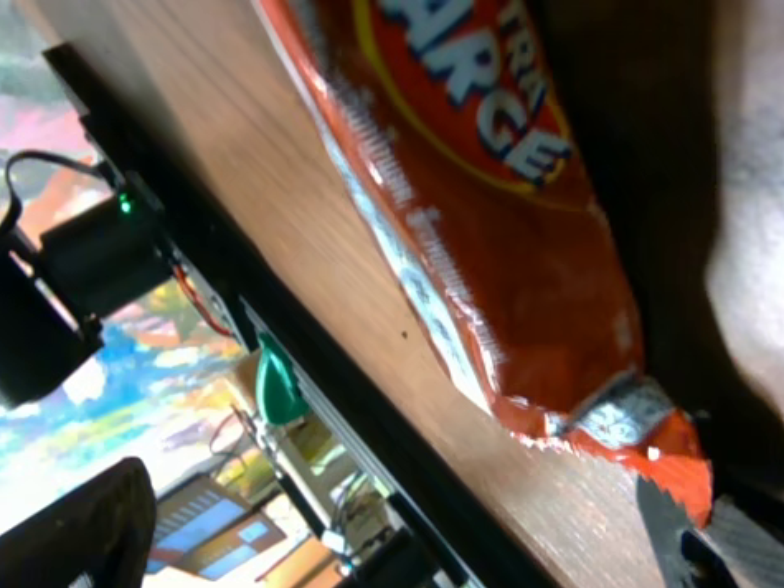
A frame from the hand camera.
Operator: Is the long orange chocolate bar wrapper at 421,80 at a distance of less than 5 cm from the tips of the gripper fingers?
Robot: no
